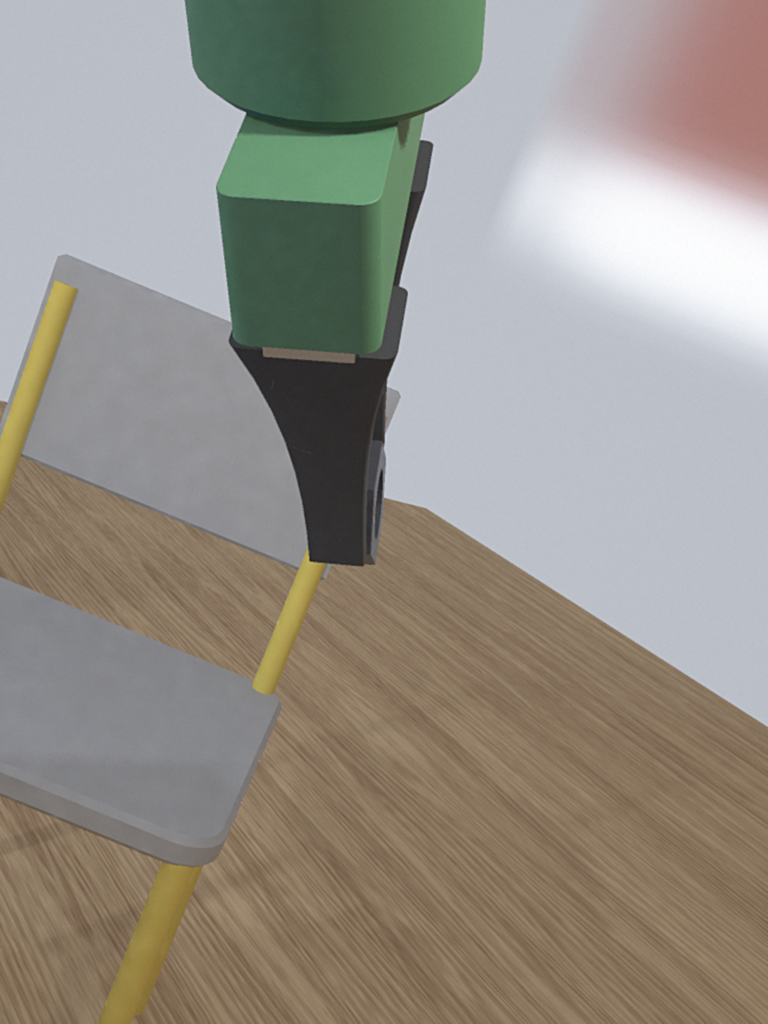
Q: the spot at pixel <691, 760> or the spot at pixel <472, 807> nearer to camera
Format: JSON
A: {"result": "spot at pixel <472, 807>"}
Q: what is distance of the spot at pixel <315, 507> to the camera
Answer in feet. Format: JSON
A: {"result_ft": 0.9}
Q: Between the spot at pixel <315, 507> and the spot at pixel <691, 760>, how far is it? Answer in feet. Format: JSON
A: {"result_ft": 11.1}
Q: What's the z-distance of the spot at pixel <273, 433> from the camera? Answer in feet. Format: JSON
A: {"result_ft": 4.3}
Q: What's the distance from my viewpoint to the spot at pixel <290, 507>? Answer in feet. Format: JSON
A: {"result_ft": 4.3}
Q: Find the distance between the spot at pixel <108, 658> and the spot at pixel <306, 501>. Answer in feet. Format: JSON
A: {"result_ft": 3.4}
Q: What's the distance to the spot at pixel <108, 658> from the camera position? Answer in feet. Format: JSON
A: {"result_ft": 4.1}
Q: Estimate the distance from the camera to the spot at pixel <306, 501>. Answer in feet. Format: JSON
A: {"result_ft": 0.9}
